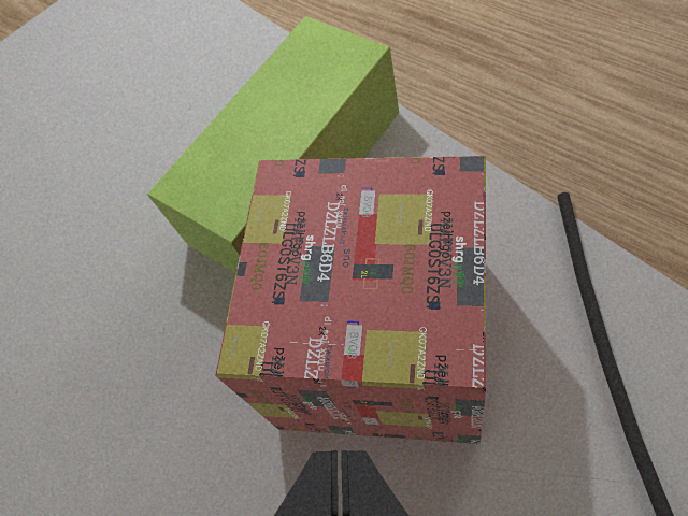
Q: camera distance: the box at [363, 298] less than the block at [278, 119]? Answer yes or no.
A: yes
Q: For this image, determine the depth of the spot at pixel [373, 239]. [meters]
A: It's 0.249 meters away.
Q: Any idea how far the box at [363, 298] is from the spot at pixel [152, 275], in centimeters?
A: Approximately 18.1 centimeters.
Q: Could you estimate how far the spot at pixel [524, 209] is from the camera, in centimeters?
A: It's about 34.8 centimeters away.
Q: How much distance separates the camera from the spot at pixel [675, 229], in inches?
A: Roughly 12.9 inches.
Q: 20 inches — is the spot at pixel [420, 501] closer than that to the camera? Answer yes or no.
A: yes
